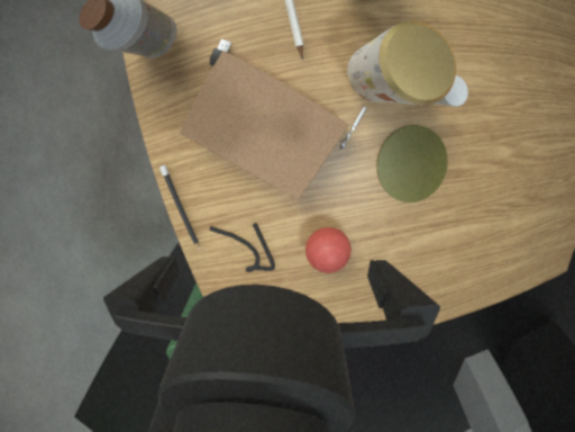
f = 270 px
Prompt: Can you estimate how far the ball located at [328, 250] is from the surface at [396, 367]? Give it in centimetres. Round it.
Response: 184

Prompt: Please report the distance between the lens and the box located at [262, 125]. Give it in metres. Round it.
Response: 0.26

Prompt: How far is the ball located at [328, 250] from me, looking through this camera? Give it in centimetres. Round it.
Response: 30

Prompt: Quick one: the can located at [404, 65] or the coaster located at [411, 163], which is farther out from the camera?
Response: coaster

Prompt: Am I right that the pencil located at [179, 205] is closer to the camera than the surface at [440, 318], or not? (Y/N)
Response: Y

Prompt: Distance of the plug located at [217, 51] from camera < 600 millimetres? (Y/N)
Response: Y

